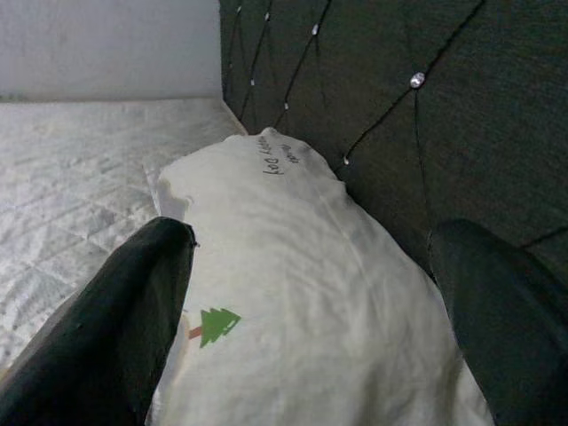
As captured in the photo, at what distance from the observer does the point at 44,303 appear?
1.727ft

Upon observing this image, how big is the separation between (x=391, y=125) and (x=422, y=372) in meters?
0.297

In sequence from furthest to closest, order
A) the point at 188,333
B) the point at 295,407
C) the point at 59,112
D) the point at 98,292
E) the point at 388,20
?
the point at 59,112 → the point at 388,20 → the point at 188,333 → the point at 295,407 → the point at 98,292

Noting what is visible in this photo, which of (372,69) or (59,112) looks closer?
(372,69)

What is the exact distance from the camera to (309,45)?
665 mm

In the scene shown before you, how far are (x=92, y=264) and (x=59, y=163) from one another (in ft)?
1.366

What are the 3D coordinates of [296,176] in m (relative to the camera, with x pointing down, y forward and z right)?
(-0.048, 0.542, 0.018)

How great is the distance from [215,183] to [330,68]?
0.905 ft

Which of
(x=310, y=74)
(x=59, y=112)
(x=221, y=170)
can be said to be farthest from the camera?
(x=59, y=112)

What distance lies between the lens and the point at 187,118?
120.8cm

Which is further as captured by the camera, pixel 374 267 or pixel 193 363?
pixel 374 267

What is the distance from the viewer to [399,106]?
0.457m

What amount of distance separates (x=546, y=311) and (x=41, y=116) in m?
1.377

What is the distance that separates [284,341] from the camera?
0.349 metres

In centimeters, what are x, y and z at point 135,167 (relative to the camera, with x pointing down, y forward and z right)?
(-10.3, 90.2, -37.2)

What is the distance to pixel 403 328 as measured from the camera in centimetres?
36.5

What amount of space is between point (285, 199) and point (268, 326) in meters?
0.184

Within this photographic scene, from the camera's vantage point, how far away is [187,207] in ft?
1.723

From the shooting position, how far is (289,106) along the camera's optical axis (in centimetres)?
78.7

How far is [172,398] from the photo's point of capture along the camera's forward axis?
34.3 cm

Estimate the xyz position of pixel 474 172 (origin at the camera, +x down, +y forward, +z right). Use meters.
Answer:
(-0.036, 0.366, 0.192)

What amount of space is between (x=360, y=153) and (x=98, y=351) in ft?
1.743
